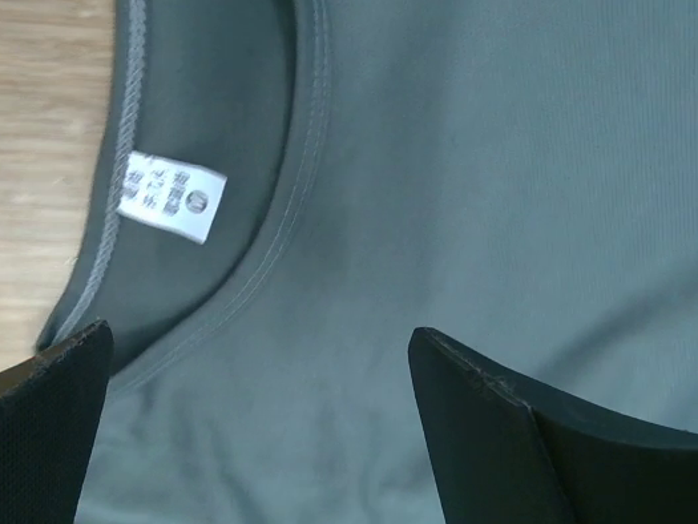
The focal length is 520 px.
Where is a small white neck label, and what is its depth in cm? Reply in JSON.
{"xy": [166, 194], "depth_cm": 17.1}
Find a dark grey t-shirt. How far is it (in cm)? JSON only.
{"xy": [454, 138], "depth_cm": 17.1}
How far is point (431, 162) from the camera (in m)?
0.17
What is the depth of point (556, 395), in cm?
9.4
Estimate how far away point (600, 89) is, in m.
0.17
